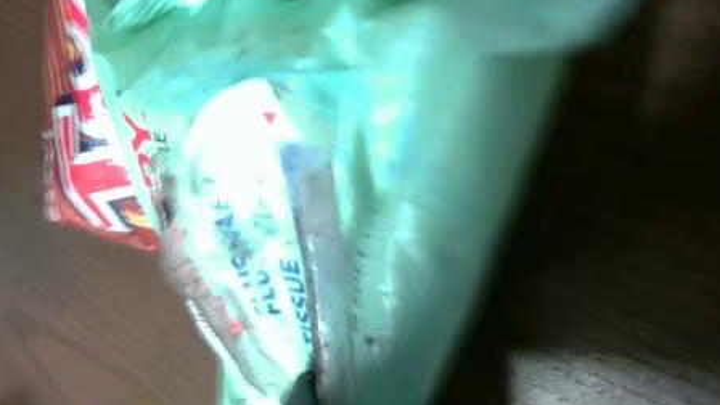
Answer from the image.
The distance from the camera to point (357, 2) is seven centimetres.
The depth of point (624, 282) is eight centimetres.
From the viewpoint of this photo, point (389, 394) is seven centimetres away.
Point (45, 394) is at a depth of twenty-seven centimetres.
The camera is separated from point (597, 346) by eight centimetres.
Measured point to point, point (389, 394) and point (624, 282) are four centimetres apart.
